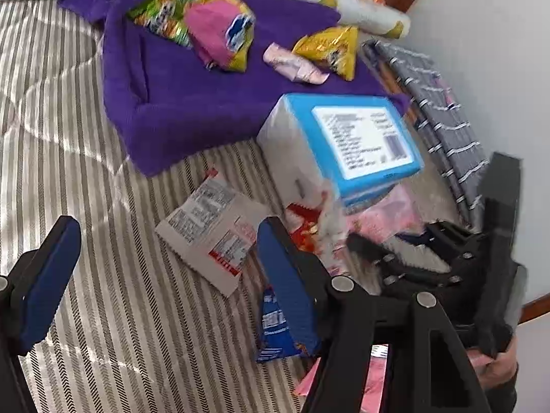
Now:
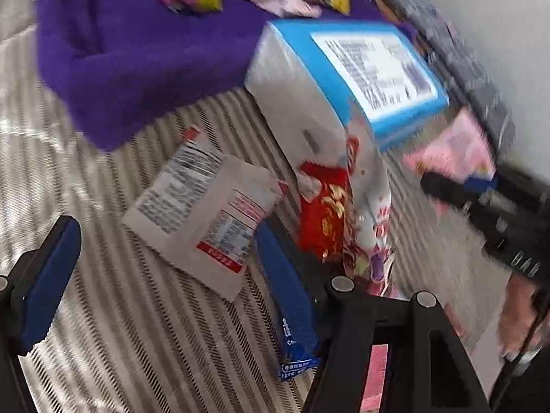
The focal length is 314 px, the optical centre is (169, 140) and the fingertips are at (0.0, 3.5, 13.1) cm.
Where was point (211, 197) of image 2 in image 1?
[222, 220]
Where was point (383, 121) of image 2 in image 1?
[356, 180]
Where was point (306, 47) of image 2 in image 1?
[306, 117]
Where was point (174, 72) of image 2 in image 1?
[206, 125]
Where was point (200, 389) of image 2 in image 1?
[197, 361]
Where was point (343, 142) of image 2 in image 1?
[320, 193]
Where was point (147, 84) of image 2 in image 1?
[186, 132]
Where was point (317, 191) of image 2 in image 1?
[298, 225]
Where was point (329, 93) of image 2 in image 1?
[317, 155]
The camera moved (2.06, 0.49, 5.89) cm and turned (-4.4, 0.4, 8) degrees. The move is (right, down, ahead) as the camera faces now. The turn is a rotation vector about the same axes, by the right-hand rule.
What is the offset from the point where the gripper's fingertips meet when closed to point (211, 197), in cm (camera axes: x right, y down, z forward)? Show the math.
Match in image 1: (222, 220)
Lens distortion: too large to triangulate
Depth ≈ 16.8 cm
Right of the camera = (x - centre x) * depth / focal length = (211 - 169) * 16.8 / 314 = 2.2 cm
Down from the camera = (y - centre y) * depth / focal length = (197 - 140) * 16.8 / 314 = 3.0 cm
Offset = (right, down, depth) - fingertips = (2.2, 3.0, 16.8) - (0.0, 3.5, 13.1) = (2.2, -0.5, 3.7) cm
Between the fingers? no
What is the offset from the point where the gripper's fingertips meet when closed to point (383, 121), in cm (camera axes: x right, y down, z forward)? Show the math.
Match in image 1: (356, 180)
Lens distortion: large, but it has little effect on this depth
Without the rotation = (356, 180) rotated by (4.4, -0.4, -8) degrees = (354, 130)
Shift in x = 354 - 383 = -29 px
Pixels from centre = 354 - 169 = 185 px
Depth = (focal length * move right - pixels from centre * move ahead) / shift = (314 * 2.06 - 185 * 5.89) / (-29) = (646.84 - 1089.65) / (-29) = -442.81 / (-29) = 15.3 cm
Right of the camera ≈ 12.6 cm
Down from the camera ≈ -1.1 cm
Offset = (right, down, depth) - fingertips = (12.6, -1.1, 15.3) - (0.0, 3.5, 13.1) = (12.6, -4.6, 2.2) cm
Between the fingers? no
